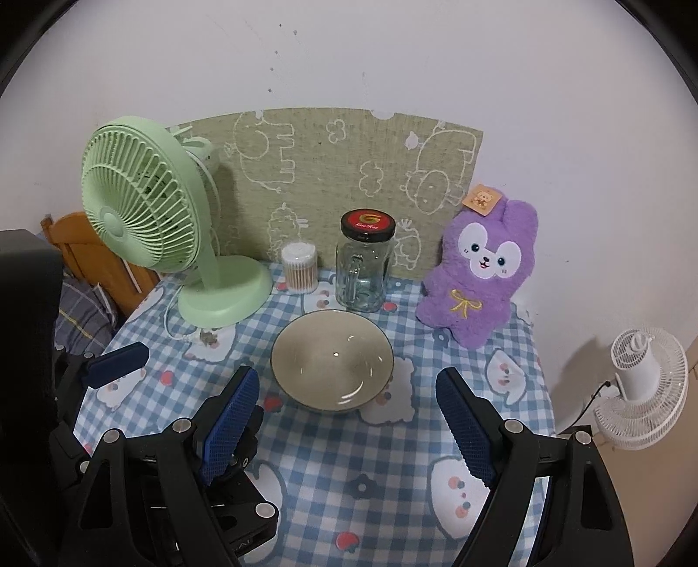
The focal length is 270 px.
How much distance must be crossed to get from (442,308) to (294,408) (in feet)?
0.762

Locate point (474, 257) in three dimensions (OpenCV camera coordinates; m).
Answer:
(0.164, -0.055, 0.315)

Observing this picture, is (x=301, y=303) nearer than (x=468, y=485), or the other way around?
(x=468, y=485)

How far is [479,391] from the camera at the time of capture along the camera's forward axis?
0.305 metres

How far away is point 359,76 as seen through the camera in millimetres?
261

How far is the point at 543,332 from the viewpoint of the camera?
475mm

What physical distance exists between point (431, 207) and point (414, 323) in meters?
0.178

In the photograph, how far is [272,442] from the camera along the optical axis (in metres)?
0.259

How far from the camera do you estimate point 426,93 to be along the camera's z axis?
10.24 inches

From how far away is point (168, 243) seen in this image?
0.778 ft

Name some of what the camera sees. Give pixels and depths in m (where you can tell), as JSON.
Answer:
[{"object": "ceramic bowl", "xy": [331, 360], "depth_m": 0.311}, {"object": "glass jar", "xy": [364, 261]}]

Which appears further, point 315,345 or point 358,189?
point 358,189

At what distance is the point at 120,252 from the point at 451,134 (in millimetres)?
460

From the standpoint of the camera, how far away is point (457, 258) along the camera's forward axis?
1.085ft

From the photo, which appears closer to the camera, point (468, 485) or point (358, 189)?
point (468, 485)

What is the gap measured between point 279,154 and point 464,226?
0.288 meters

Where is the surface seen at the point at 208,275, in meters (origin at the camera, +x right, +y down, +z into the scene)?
(-0.222, -0.040, 0.390)

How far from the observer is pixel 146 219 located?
7.88 inches
